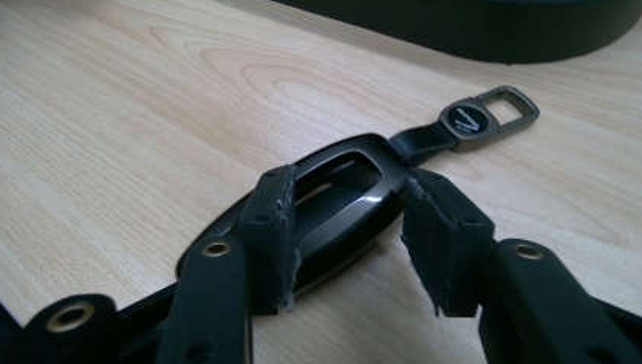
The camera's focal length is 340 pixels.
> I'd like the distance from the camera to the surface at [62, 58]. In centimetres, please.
19.4 centimetres.
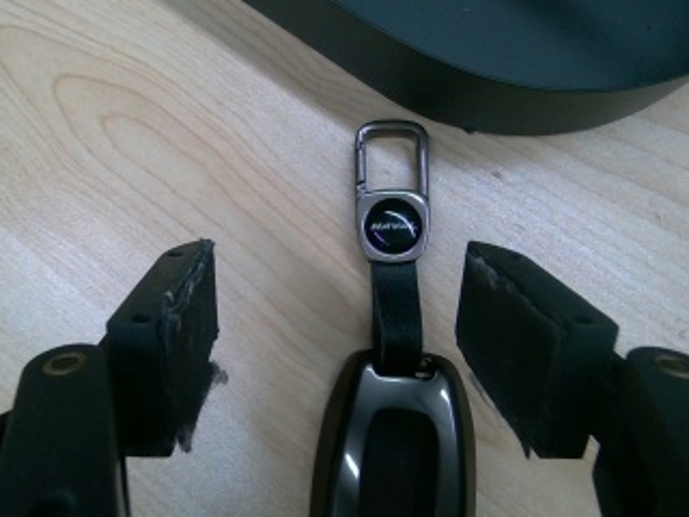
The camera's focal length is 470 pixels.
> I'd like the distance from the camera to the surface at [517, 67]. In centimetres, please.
14.5 centimetres.
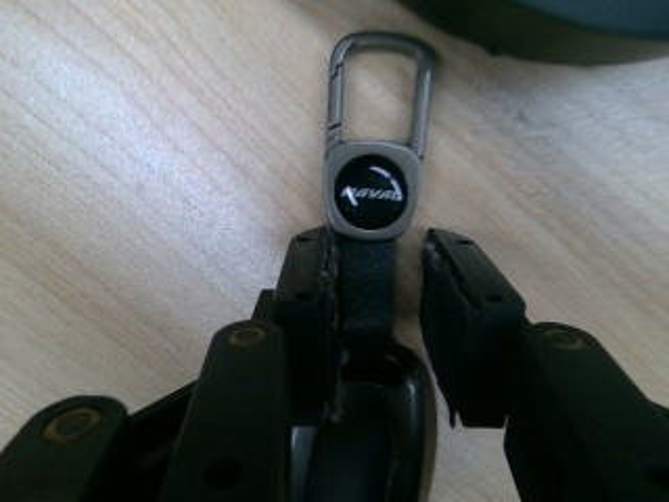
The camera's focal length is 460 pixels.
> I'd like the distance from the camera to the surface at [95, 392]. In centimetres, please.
12.1 centimetres.
